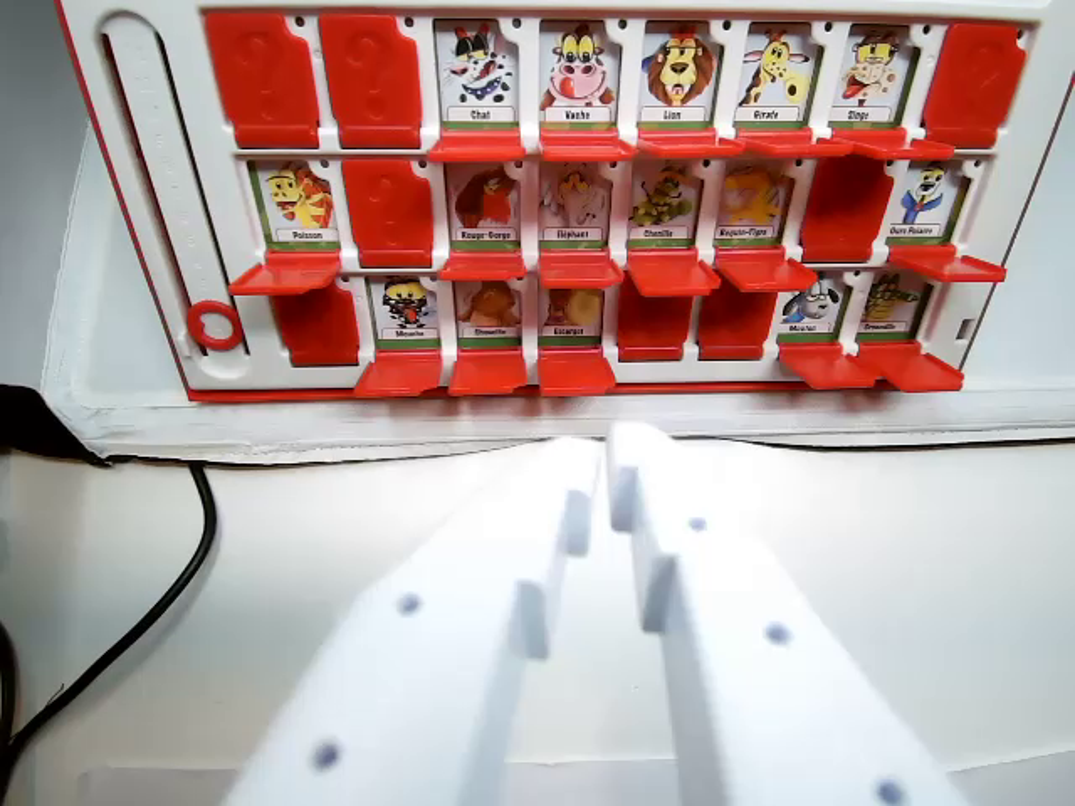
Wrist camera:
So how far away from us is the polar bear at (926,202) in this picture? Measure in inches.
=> 8.5 in
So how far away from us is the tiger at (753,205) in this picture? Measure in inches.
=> 8.3 in
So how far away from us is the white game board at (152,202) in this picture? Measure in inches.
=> 7.7 in
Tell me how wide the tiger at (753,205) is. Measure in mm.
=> 21 mm
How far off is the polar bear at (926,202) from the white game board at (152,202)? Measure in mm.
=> 273 mm
